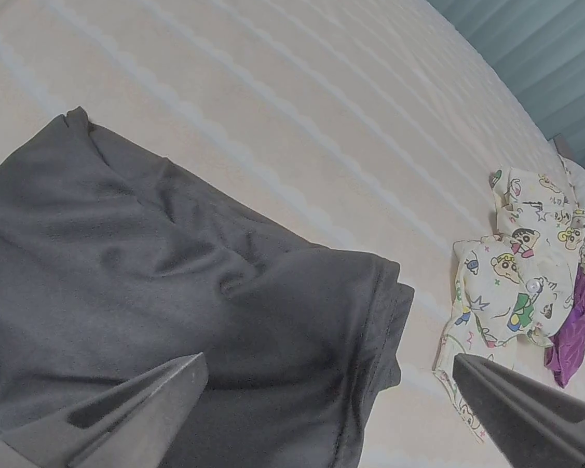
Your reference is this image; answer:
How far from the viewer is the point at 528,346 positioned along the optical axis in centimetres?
30.8

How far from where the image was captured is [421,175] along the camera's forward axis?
0.307 metres

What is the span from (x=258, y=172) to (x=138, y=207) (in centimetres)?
10.4

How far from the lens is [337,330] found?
181 mm

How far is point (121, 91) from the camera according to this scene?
0.191 metres

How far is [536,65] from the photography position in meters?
0.836

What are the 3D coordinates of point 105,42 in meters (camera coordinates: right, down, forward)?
(-0.183, -0.177, 0.195)

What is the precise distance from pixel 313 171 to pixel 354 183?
46mm

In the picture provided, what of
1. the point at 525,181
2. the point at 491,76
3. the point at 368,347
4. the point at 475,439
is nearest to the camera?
the point at 368,347

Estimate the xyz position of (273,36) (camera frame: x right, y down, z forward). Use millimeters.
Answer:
(-28, -239, 283)

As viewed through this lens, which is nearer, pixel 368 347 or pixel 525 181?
pixel 368 347

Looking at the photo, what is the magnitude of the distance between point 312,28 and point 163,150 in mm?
286

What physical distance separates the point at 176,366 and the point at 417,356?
0.726ft

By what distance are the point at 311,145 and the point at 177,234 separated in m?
0.153

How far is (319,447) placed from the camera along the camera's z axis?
0.153 metres

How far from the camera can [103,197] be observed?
0.462 feet

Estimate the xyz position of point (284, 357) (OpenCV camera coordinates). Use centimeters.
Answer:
(-0.6, 7.8, 16.4)

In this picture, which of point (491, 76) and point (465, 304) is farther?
point (491, 76)

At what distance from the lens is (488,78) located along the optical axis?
66.6 centimetres

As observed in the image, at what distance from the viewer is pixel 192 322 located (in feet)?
0.493

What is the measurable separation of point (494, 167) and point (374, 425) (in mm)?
490

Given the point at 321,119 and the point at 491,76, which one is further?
the point at 491,76

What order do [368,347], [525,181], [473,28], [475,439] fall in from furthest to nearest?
[473,28], [525,181], [475,439], [368,347]
